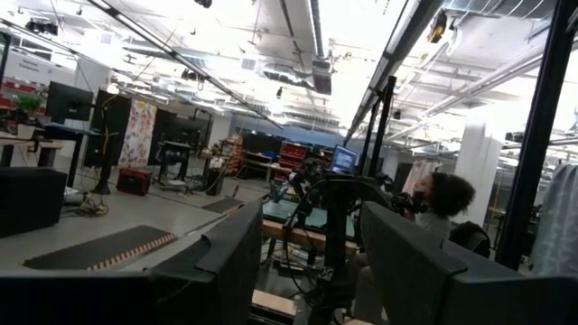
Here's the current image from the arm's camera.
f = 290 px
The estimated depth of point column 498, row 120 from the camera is 3.95 m.
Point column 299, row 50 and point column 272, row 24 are 0.73 m apart.
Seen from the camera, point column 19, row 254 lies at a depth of 2.34 m.
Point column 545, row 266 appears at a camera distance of 2.48 m.
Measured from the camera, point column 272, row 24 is 4.03 m away.
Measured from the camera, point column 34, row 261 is 2.29 m away.
